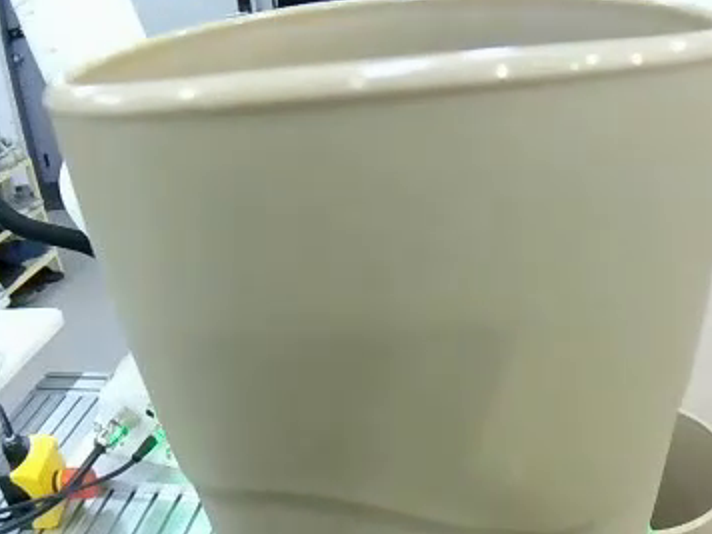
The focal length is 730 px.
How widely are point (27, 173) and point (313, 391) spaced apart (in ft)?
12.386

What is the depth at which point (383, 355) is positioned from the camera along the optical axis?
6.1 centimetres

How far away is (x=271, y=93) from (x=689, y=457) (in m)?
0.295

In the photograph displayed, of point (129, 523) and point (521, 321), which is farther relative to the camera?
point (129, 523)

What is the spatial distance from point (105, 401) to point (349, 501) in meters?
0.800

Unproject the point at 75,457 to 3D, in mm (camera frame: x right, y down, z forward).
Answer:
(-335, 214, 792)

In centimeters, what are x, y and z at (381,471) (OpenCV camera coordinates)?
(0.2, 2.0, 6.9)

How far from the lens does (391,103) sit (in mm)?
50

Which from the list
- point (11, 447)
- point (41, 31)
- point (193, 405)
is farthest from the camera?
point (11, 447)

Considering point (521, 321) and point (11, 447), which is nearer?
point (521, 321)

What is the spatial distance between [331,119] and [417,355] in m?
0.022

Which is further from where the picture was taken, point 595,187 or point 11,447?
point 11,447

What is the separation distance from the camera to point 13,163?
10.192 feet

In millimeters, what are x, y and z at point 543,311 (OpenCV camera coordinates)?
(16, 4, 59)

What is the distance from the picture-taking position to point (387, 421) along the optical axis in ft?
0.214

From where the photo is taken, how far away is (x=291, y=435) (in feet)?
0.225

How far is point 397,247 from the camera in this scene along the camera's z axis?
55mm

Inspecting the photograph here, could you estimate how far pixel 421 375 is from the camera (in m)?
0.062

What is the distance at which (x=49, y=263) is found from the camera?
3.344 meters

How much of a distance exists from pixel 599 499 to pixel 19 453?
0.778 meters

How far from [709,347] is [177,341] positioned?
0.646 meters

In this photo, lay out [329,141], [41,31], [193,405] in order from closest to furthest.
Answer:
[329,141], [193,405], [41,31]

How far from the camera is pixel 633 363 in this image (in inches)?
2.63
